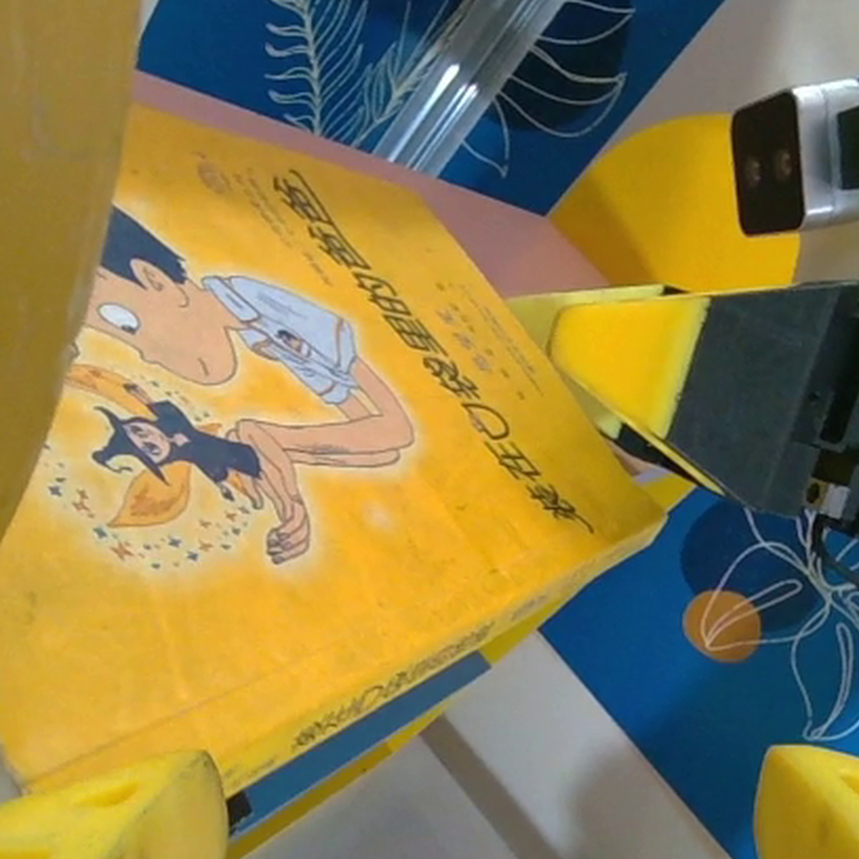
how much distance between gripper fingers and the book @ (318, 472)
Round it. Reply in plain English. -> 8 cm.
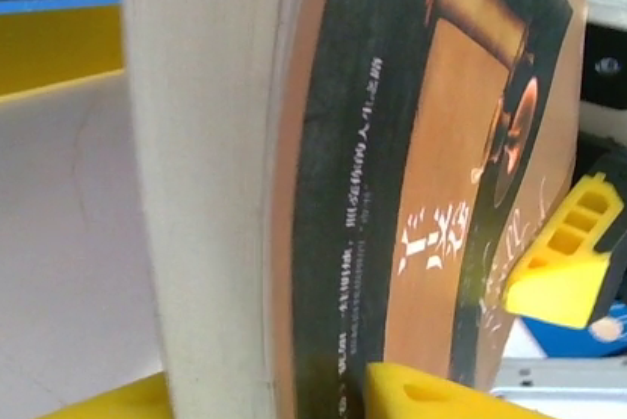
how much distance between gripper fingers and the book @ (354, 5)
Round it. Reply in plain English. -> 6 cm.
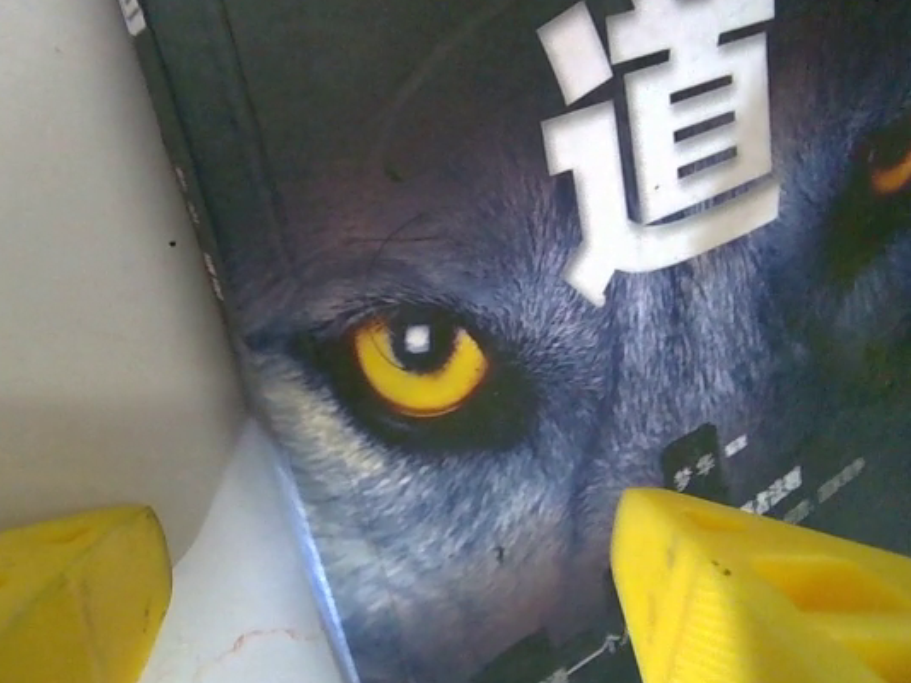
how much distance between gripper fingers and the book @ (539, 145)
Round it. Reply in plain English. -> 6 cm.
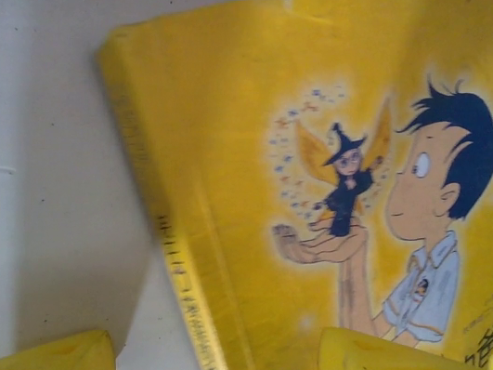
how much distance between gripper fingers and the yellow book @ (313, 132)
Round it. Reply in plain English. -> 6 cm.
